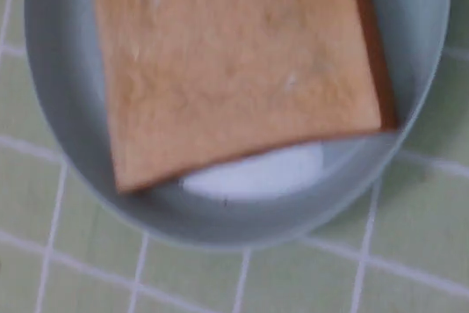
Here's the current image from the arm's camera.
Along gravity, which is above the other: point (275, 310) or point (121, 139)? point (121, 139)
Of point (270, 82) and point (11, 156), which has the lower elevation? point (11, 156)
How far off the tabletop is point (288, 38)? about 2.3 cm
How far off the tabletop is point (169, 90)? about 2.4 cm
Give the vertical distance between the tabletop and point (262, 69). about 2.4 cm
